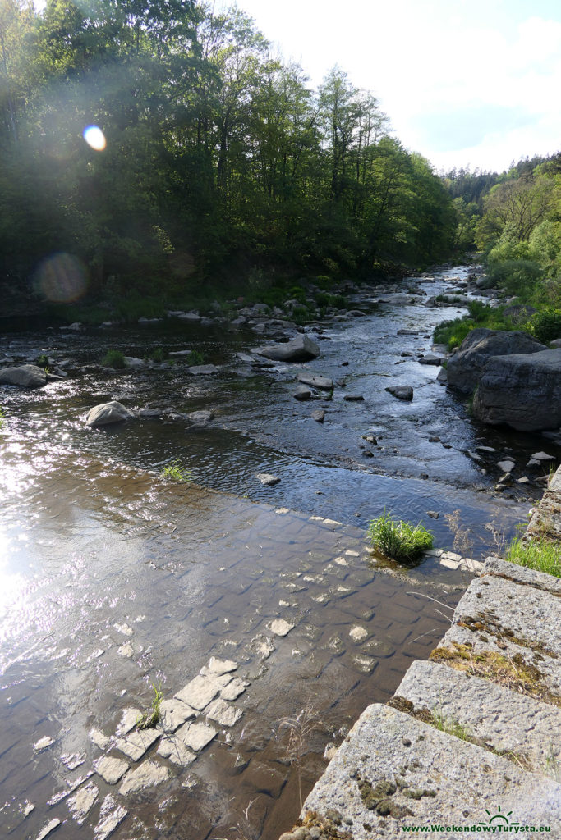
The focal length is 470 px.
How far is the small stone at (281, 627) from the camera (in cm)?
438.7
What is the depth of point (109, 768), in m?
3.100
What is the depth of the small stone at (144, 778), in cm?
303.3
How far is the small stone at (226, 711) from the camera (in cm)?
349.0
